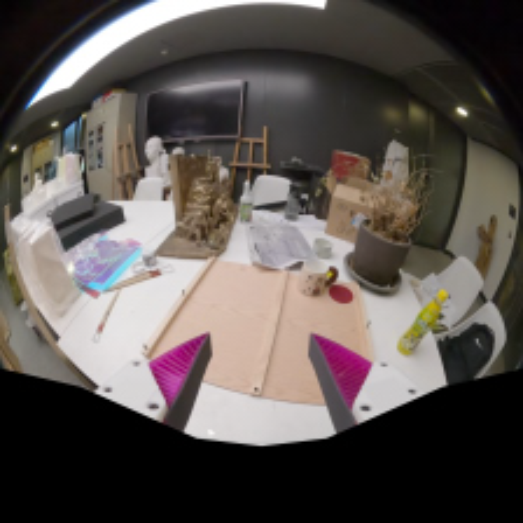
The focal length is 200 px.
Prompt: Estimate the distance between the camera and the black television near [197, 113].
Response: ~206 centimeters

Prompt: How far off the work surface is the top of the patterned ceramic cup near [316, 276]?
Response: ~10 centimeters

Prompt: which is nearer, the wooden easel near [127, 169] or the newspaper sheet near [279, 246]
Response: the newspaper sheet

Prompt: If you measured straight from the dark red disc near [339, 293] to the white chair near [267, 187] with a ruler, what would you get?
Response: ~156 centimeters

